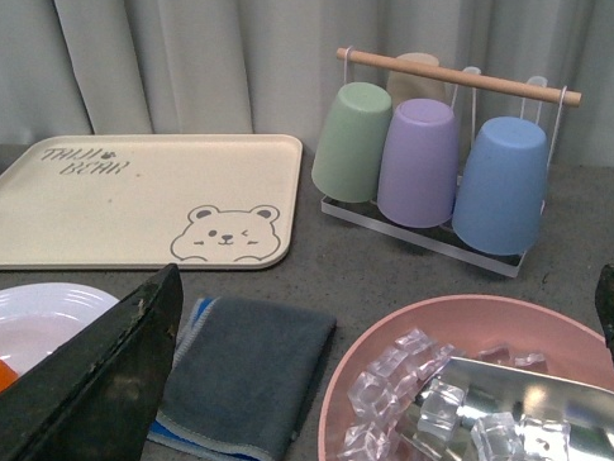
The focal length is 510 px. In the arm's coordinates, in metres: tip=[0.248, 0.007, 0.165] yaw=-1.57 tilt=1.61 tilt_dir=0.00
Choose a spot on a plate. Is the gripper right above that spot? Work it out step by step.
Plate: at (20, 314)
Where the gripper would land: below the image
Gap right in the image ~ -0.289 m
Gap up in the image ~ 0.241 m
Image right, in the arm's axes = (cos(yaw), sin(yaw)) = (cos(-1.57), sin(-1.57)) = (0.001, -1.000)
Image up, in the arm's axes = (-sin(yaw), cos(yaw)) = (1.000, 0.001)
Move = gap right * image right + gap up * image up = -0.289 * (0.001, -1.000) + 0.241 * (1.000, 0.001) = (0.241, 0.289) m
New position = tip + move = (0.248, 0.007) + (0.241, 0.289) = (0.489, 0.296) m
Distance to move = sqrt(0.241**2 + 0.289**2) = 0.376 m
Lined up (within 0.02 m)? 0.376 >= 0.02, so no
